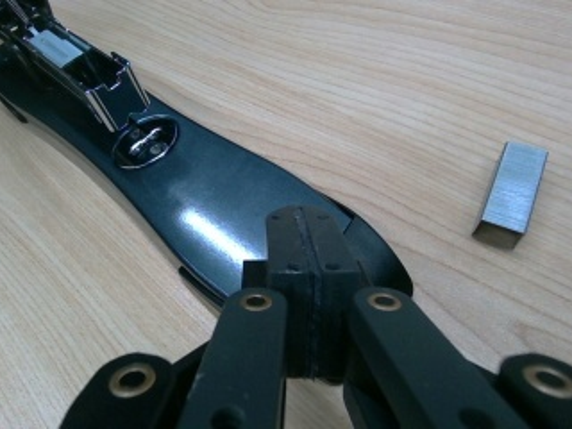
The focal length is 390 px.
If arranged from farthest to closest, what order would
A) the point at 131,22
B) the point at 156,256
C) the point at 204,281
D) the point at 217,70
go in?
the point at 131,22 → the point at 217,70 → the point at 156,256 → the point at 204,281

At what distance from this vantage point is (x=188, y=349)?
0.116 m

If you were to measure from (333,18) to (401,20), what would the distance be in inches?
1.34

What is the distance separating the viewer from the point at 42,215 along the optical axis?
15.5cm

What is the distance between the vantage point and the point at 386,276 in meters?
0.096

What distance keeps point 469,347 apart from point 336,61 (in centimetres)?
13.5

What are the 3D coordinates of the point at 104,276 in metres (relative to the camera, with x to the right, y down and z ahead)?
(-0.066, 0.022, 0.136)

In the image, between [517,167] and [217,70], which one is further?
[217,70]

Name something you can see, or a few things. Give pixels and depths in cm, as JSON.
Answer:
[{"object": "metal staple channel", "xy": [65, 54], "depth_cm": 13.6}]

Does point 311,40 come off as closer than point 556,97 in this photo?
No

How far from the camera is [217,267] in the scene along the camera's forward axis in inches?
4.64

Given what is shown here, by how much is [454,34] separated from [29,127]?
0.693 feet

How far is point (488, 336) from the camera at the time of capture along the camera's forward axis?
11.2 centimetres

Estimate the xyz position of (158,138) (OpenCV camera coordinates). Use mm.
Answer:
(-49, -29, 147)

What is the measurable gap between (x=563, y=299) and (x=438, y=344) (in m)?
0.081

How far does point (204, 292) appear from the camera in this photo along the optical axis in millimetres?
122

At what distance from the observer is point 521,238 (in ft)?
0.416

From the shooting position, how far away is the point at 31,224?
153 mm
